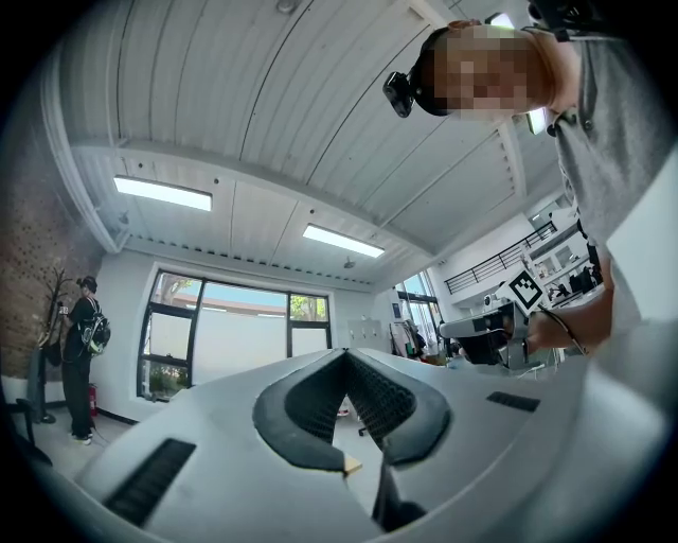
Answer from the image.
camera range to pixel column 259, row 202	1698 millimetres
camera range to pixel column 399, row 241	2328 millimetres
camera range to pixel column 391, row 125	1105 millimetres
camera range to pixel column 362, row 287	4116 millimetres
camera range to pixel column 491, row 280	5678 millimetres
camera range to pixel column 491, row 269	5733 millimetres
